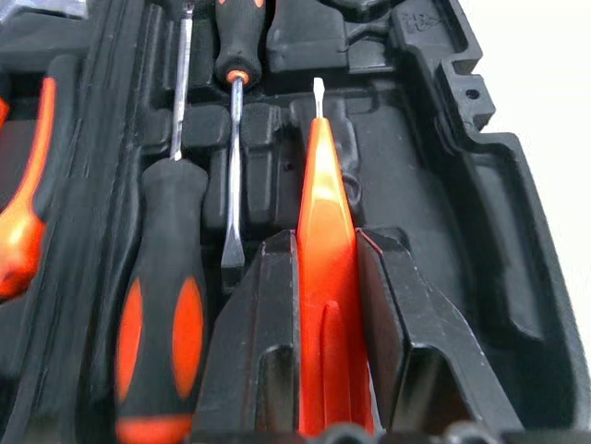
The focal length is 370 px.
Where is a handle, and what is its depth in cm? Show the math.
Location: (162, 330)
Edges: (127, 298), (206, 309)
Size in pixels = sqrt((206 - 127)**2 + (309 - 298)**2) = 80 px
True size ~ 2.3 cm
Depth = focal length * true size / size in pixels = 370 * 2.3 / 80 = 10.6 cm
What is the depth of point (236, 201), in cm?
12.7
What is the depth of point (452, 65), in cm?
13.9
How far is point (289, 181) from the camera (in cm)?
13.3
